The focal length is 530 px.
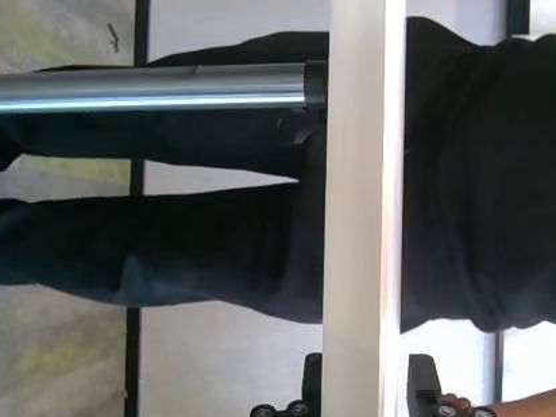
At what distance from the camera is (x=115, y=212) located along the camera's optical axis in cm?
76.0

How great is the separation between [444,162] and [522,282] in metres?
0.154

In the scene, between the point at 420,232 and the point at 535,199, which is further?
the point at 420,232

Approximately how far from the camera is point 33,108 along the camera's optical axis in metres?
0.397

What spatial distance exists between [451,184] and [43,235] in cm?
54.8

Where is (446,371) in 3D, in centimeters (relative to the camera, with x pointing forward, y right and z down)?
(126.3, 41.4, 40.3)

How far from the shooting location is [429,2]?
1320mm

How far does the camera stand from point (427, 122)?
0.601 m

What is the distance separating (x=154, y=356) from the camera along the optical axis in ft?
4.857

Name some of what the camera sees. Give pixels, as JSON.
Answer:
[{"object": "tabletop", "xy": [360, 174]}]

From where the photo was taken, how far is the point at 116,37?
1434 millimetres

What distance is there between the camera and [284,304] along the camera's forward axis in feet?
2.252

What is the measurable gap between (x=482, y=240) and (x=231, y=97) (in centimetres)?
34.0

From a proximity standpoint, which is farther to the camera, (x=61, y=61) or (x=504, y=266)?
(x=61, y=61)

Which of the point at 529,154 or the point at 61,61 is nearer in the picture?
the point at 529,154

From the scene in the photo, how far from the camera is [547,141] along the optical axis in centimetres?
51.3

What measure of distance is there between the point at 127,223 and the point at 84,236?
0.200ft

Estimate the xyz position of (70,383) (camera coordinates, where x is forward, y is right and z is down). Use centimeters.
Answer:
(126.3, -47.6, 40.7)
